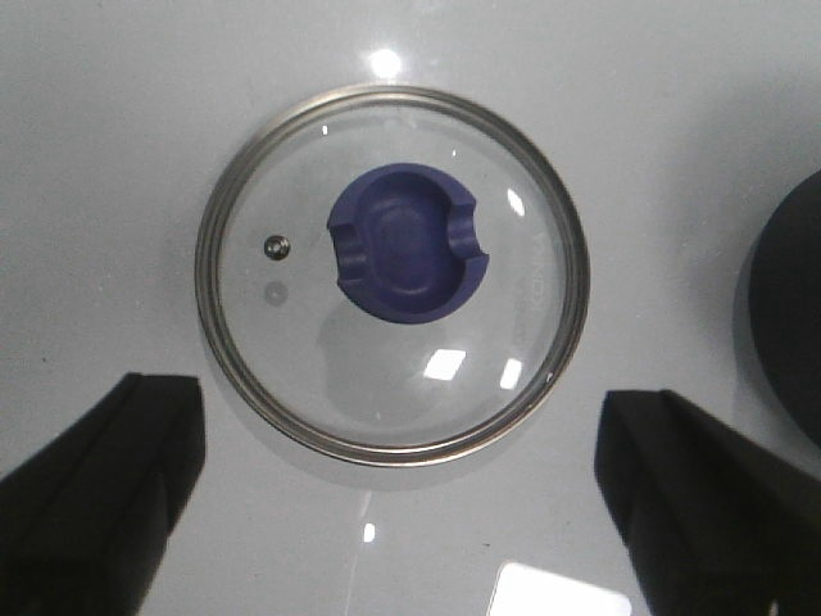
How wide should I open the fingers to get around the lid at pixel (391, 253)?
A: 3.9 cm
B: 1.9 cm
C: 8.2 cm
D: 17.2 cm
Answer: D: 17.2 cm
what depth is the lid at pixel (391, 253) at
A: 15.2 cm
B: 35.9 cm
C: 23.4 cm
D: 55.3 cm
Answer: C: 23.4 cm
